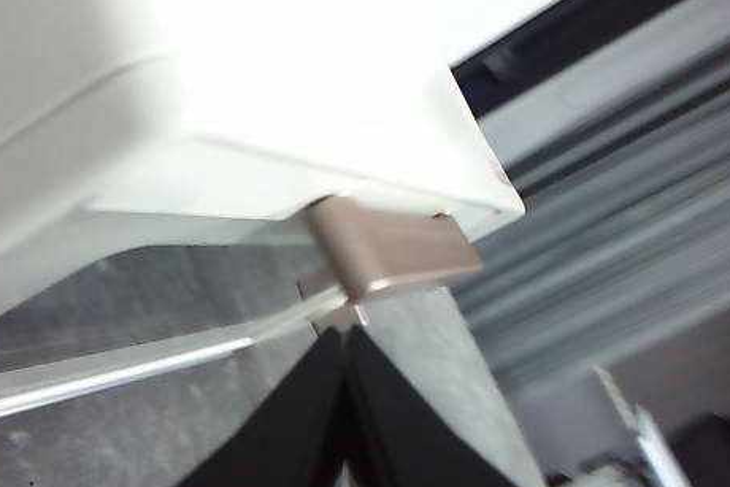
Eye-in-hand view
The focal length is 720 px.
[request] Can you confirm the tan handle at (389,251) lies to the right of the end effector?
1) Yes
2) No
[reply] 1)
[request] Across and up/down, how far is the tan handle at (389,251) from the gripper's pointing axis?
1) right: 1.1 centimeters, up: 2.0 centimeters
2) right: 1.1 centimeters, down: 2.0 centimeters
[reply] 2)
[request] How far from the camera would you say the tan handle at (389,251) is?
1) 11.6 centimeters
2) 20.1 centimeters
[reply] 2)
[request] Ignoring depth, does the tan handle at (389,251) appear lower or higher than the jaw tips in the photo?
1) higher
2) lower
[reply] 1)
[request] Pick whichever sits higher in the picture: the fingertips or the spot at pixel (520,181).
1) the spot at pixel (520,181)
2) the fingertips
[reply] 1)
